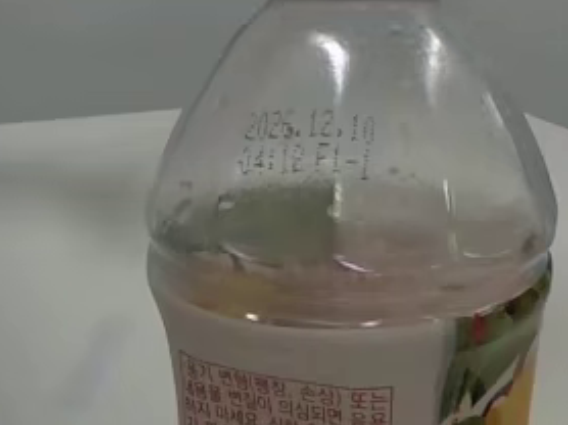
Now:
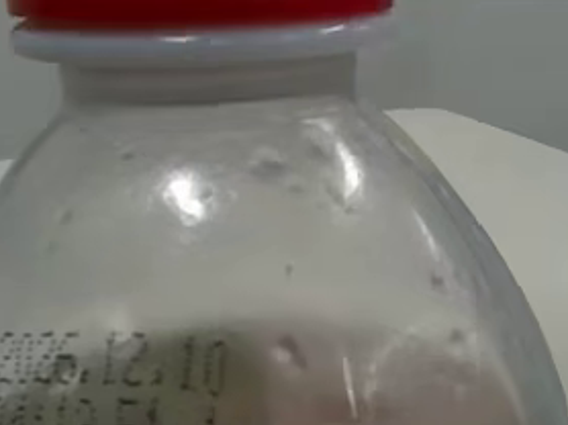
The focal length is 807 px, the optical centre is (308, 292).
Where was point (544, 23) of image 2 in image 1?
[566, 14]
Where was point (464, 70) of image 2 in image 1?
[486, 57]
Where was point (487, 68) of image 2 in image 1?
[508, 56]
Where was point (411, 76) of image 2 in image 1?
hidden
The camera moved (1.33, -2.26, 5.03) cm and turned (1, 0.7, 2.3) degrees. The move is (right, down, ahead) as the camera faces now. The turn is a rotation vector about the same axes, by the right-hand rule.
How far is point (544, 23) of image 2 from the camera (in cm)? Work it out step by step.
In image 1: (566, 14)
Lens distortion: small
With the camera's turn undone = (566, 14) rotated by (-1, -0.7, -2.3) degrees = (543, 21)
Disparity in y = 21 - 23 = -2 px, too small to triangulate
Depth ≈ 155.9 cm
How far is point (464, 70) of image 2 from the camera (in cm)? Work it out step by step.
In image 1: (486, 57)
Lens distortion: small
With the camera's turn undone = (486, 57) rotated by (-1, -0.7, -2.3) degrees = (466, 66)
Disparity in y = 66 - 70 = -4 px, too small to triangulate
Depth ≈ 153.4 cm
